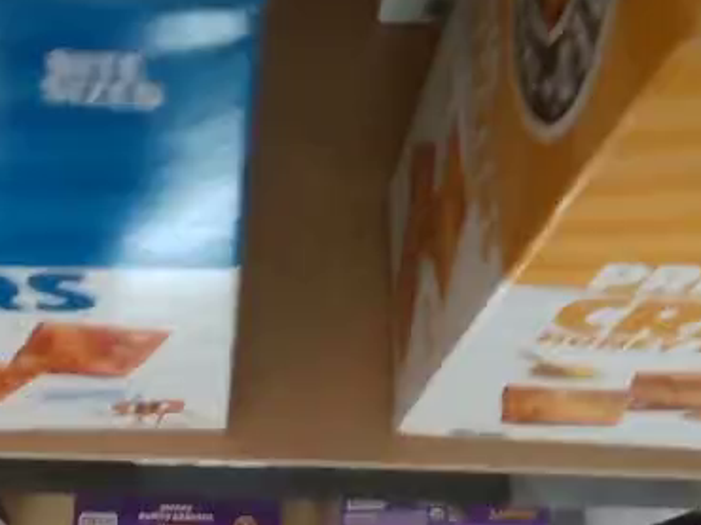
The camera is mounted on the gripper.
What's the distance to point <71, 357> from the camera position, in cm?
23.5 cm
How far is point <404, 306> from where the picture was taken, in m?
0.303 m
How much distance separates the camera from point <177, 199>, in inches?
6.4 in
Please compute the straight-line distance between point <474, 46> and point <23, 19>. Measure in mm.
129 mm
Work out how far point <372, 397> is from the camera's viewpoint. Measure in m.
0.321 m
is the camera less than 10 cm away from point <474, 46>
No
